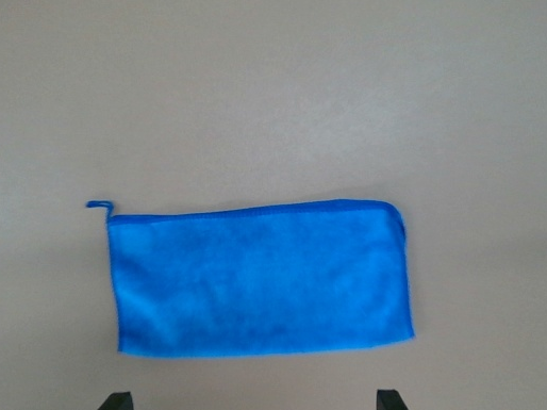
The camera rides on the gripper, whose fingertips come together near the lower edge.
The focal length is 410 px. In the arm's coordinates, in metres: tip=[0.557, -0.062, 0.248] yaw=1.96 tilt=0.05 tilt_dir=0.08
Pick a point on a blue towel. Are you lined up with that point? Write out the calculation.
Blue towel: pixel (260, 280)
Going straight down, the gripper lands at: (272, 269)
Gap right in the picture ≈ -0.013 m
Gap up in the picture ≈ -0.011 m
Picture right, in the arm's axes = (cos(yaw), sin(yaw)) = (cos(1.96), sin(1.96)) = (-0.379, 0.925)
Picture up, in the arm's axes = (-sin(yaw), cos(yaw)) = (-0.925, -0.379)
Move = gap right · picture right + gap up · picture up = -0.013 · (-0.379, 0.925) + (-0.011) · (-0.925, -0.379) = (0.015, -0.008) m
New position = tip + move = (0.557, -0.062) + (0.015, -0.008) = (0.572, -0.070) m
Length of the move = √(0.015² + (-0.008)²) = 0.017 m
Lined up (within 0.02 m)? 0.017 < 0.02, so yes
